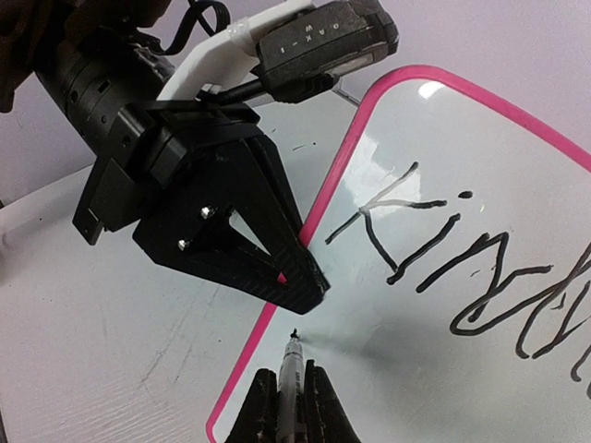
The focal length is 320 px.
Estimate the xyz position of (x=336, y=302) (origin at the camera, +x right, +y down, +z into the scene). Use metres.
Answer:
(0.022, 0.036, 0.139)

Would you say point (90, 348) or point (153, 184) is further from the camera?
point (90, 348)

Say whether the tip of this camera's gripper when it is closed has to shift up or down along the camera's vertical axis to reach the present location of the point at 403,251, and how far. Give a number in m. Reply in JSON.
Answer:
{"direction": "up", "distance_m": 0.039}

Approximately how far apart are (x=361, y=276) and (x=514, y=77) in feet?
1.428

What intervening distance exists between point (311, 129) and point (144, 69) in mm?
422

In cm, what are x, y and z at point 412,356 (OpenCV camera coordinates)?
(5.5, 5.9, 12.5)

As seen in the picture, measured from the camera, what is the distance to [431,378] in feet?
0.398

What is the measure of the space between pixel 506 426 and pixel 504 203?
4.18 inches

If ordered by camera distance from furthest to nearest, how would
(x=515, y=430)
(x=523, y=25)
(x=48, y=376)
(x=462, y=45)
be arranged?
(x=462, y=45), (x=523, y=25), (x=48, y=376), (x=515, y=430)

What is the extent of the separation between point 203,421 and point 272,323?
0.161 meters

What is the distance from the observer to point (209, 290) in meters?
0.322

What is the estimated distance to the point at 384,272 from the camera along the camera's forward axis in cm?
12.7

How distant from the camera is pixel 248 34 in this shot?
10.2 centimetres

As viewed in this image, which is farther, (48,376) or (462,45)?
(462,45)

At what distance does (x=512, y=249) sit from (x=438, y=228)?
0.105 feet

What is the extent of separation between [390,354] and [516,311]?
5.9 cm

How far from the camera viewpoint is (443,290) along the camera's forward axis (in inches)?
4.57

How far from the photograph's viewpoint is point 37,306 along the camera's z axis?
0.285m

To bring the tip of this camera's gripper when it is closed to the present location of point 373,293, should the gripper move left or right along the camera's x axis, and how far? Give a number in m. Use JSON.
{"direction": "right", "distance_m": 0.034}

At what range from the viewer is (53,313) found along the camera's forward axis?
283 mm

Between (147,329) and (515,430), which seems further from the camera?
(147,329)

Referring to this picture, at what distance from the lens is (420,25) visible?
0.442 m

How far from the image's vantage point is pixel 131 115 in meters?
0.093

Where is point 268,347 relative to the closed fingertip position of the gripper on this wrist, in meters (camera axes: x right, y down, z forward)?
(-0.013, 0.015, 0.066)

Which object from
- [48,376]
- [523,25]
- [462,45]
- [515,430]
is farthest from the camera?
[462,45]

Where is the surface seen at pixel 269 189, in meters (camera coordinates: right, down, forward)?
(-0.008, -0.013, 0.129)

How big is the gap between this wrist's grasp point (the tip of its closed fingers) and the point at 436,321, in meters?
0.065
